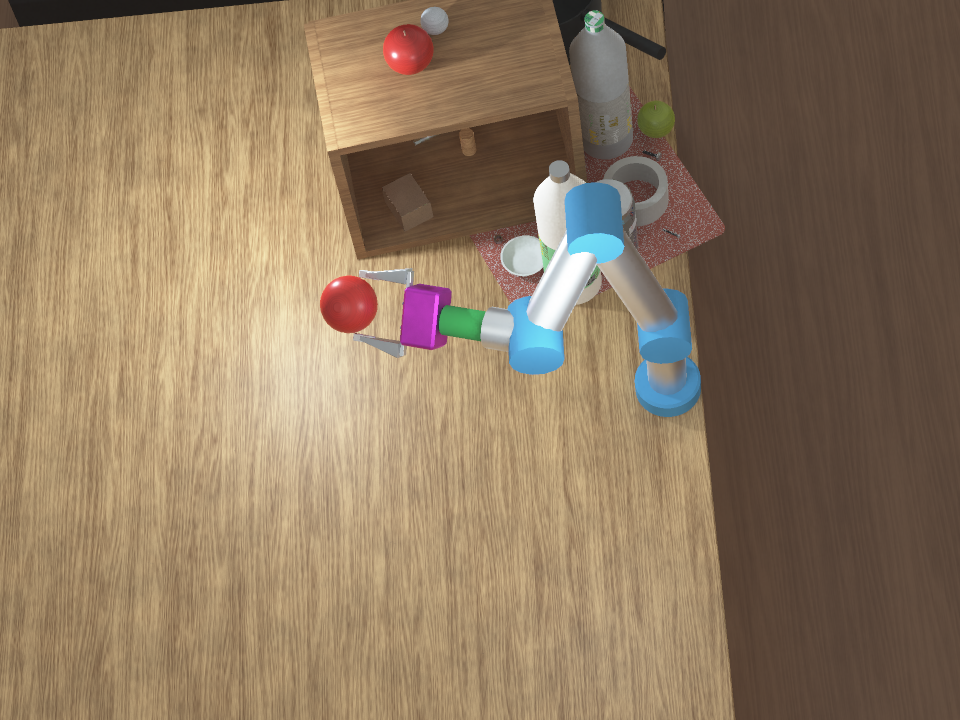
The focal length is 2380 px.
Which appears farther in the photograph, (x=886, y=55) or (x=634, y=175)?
(x=886, y=55)

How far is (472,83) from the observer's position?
3.577 metres

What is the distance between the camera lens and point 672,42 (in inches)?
188.23

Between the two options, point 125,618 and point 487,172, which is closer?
point 125,618

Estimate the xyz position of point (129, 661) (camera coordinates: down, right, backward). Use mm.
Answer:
(443, -515, -3491)

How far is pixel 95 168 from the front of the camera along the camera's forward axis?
3948mm

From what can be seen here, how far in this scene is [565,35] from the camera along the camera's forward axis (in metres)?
3.881

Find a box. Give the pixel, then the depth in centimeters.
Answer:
(407, 202), 377.2 centimeters

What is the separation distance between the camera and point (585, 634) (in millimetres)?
3438

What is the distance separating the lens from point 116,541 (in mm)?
3593

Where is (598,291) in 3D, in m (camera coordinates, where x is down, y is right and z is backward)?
(-0.107, 0.186, -3.724)

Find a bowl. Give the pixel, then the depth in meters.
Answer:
[522,256], 3.766 meters

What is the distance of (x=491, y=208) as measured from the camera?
3.803 metres

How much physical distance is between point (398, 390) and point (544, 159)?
46.7 cm

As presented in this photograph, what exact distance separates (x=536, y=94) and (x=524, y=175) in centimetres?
29.2

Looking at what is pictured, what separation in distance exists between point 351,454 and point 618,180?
2.054ft

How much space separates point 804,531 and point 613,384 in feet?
2.399

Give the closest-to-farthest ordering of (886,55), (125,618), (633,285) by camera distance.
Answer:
(633,285)
(125,618)
(886,55)

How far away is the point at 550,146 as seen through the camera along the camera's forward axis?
12.637 feet
